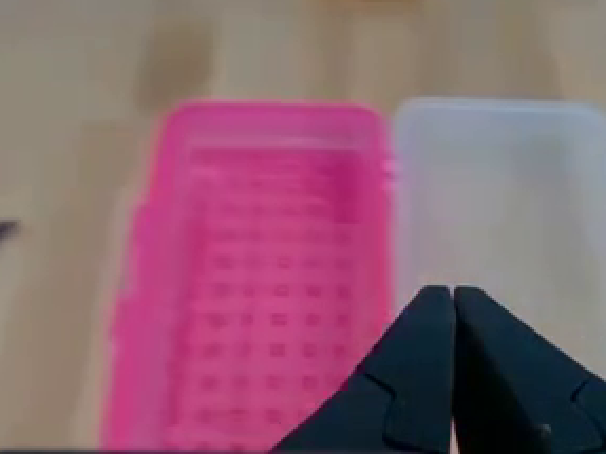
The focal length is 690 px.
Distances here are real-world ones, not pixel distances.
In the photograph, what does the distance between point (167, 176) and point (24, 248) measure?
91 mm

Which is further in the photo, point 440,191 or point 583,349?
point 440,191

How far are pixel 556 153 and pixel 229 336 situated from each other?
0.751 feet

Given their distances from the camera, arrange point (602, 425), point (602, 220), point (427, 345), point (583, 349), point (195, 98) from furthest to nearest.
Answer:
point (195, 98)
point (602, 220)
point (583, 349)
point (427, 345)
point (602, 425)

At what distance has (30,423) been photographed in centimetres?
36.9

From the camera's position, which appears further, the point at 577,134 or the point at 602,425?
the point at 577,134

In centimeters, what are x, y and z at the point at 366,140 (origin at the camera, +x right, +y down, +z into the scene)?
(3.9, -5.2, 41.2)

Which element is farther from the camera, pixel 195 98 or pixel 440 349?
pixel 195 98

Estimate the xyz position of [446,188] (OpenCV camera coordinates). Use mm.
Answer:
(88, -23, 410)

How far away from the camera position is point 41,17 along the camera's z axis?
0.502m

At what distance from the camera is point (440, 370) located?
7.4 cm

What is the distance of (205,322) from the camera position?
373 mm

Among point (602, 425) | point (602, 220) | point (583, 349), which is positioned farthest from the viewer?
point (602, 220)

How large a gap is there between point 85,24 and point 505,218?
32.1 cm

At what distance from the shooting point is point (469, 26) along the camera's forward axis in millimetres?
477

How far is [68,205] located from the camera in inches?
16.85

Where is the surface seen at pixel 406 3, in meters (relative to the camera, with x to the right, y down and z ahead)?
(0.076, -0.164, 0.490)

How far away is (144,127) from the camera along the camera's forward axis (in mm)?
451

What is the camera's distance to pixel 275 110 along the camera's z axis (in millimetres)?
414

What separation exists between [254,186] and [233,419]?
0.443 ft

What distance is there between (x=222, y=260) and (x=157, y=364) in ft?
0.214

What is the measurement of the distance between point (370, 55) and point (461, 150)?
0.335 feet

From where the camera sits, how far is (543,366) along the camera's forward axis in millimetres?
73
